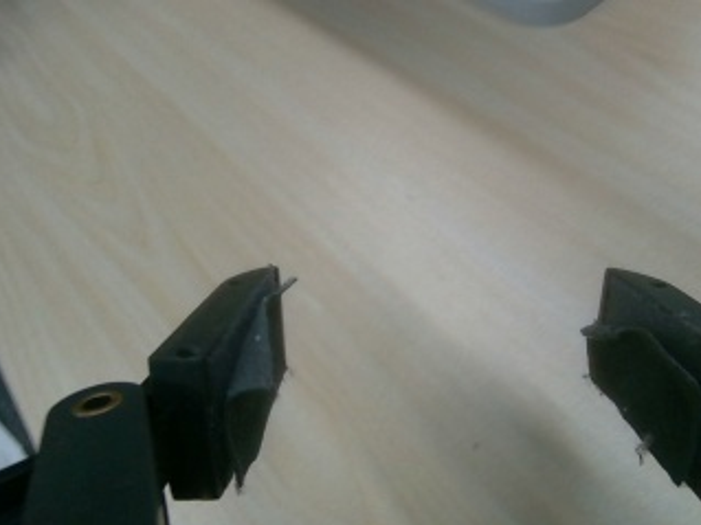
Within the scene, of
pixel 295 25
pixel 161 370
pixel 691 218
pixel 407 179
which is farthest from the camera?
pixel 295 25

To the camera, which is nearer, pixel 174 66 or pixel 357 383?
pixel 357 383

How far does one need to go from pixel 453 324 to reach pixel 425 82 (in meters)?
0.108

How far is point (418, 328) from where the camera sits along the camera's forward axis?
0.490ft

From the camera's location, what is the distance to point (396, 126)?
0.191 meters

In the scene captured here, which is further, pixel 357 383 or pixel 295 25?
pixel 295 25

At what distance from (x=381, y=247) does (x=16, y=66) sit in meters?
0.235

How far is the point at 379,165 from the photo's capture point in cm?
18.4

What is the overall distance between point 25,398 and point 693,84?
10.31 inches

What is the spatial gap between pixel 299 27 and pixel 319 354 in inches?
6.52

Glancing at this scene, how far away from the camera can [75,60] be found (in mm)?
260

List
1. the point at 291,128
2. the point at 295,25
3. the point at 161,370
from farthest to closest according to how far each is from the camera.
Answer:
the point at 295,25
the point at 291,128
the point at 161,370

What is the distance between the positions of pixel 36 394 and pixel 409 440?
12.6 centimetres

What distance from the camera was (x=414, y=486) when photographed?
0.421 feet

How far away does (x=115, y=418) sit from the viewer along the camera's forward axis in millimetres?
63

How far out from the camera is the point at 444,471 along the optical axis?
0.421 feet

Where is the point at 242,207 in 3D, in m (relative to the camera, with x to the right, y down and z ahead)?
(-0.041, -0.021, 0.189)

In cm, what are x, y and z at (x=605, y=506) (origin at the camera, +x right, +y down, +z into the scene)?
(6.5, 6.2, 11.5)

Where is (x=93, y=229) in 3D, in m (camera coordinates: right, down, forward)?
(-0.101, -0.013, 0.198)

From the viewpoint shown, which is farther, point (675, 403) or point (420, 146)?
point (420, 146)

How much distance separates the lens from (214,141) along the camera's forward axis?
0.211 meters

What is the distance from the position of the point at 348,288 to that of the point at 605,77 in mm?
130

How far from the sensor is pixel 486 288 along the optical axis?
15.0 cm
